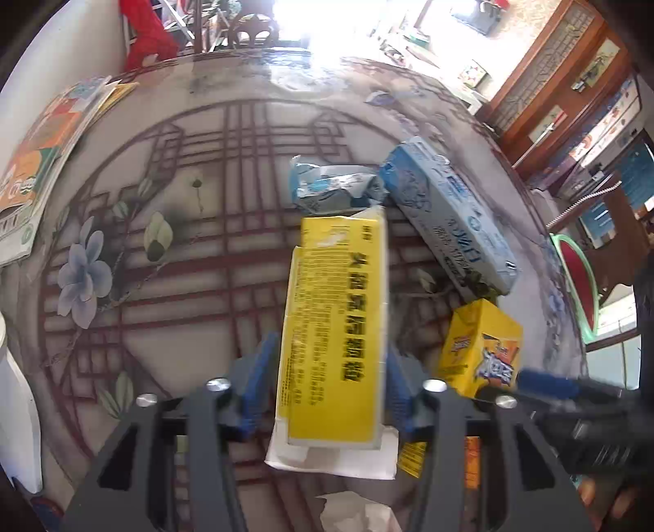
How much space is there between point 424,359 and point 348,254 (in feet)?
0.357

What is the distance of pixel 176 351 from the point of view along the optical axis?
0.132 metres

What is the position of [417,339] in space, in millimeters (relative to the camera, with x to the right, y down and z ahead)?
(67, 47, 173)

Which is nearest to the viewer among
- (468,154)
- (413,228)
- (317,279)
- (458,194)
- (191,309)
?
(317,279)

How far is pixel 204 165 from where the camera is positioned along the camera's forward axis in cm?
18.7

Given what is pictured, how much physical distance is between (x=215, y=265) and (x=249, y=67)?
340mm

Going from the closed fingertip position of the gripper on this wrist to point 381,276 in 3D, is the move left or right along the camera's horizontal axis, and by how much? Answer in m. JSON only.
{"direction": "right", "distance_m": 0.023}

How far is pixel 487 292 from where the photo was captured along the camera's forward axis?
0.171 metres

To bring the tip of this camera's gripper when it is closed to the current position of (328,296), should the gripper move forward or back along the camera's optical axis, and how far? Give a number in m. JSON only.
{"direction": "back", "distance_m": 0.024}

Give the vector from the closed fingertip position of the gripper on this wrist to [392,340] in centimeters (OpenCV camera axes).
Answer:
(4.6, 1.1, 3.8)

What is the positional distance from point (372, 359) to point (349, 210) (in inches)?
4.73

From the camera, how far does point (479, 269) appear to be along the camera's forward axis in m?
0.168

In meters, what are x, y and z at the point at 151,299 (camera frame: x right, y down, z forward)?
(-0.118, 0.016, 0.139)

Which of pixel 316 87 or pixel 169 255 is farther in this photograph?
pixel 316 87

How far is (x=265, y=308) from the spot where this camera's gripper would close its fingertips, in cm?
4.9

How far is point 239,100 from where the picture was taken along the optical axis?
0.234m

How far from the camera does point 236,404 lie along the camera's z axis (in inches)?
2.72

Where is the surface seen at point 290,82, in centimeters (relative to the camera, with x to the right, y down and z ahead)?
(-5.2, -26.8, 27.1)

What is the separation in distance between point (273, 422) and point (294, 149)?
22.5 centimetres

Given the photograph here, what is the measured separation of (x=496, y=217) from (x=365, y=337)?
0.274 metres

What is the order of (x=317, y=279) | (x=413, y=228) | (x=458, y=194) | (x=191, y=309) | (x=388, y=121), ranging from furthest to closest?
1. (x=388, y=121)
2. (x=413, y=228)
3. (x=458, y=194)
4. (x=191, y=309)
5. (x=317, y=279)

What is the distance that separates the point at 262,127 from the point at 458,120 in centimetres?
36.0

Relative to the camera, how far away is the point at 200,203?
6.82 inches

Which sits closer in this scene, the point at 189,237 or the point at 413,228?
the point at 189,237

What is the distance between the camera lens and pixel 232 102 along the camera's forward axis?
0.231 meters

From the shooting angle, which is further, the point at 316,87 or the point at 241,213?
the point at 316,87

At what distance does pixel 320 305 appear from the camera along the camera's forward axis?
10.4 centimetres
